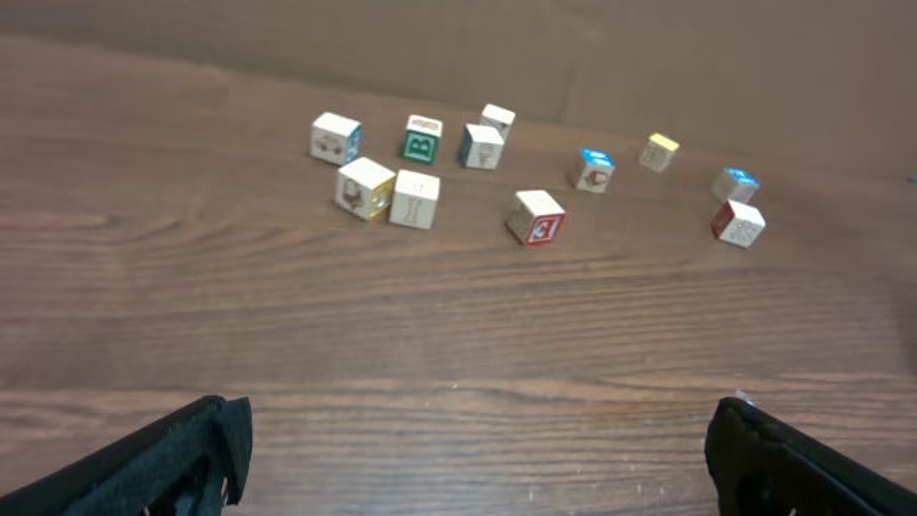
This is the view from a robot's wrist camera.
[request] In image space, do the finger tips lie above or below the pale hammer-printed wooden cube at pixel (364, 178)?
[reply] In the camera image, the finger tips are below the pale hammer-printed wooden cube at pixel (364, 178).
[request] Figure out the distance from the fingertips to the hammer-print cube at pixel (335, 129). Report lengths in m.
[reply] It measures 0.320 m.
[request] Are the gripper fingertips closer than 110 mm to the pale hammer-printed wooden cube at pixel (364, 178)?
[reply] No
